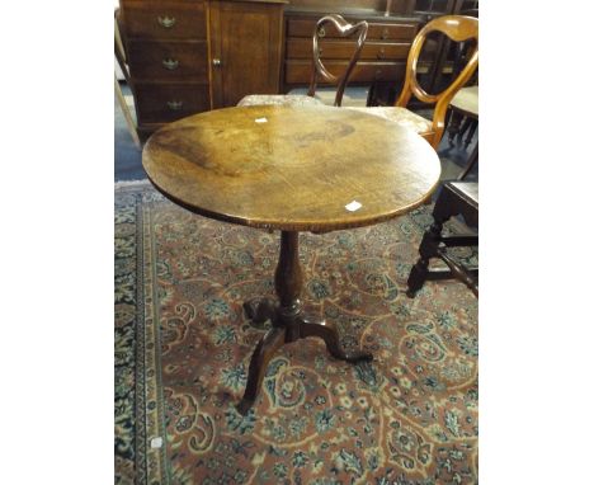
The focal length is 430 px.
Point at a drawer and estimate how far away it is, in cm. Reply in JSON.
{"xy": [371, 32], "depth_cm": 254.1}
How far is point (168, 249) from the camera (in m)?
1.73
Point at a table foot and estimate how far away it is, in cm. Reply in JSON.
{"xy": [260, 366], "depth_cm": 117.0}
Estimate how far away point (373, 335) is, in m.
1.41
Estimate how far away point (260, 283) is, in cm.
158.9
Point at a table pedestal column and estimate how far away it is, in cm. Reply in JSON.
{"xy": [287, 320], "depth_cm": 123.0}
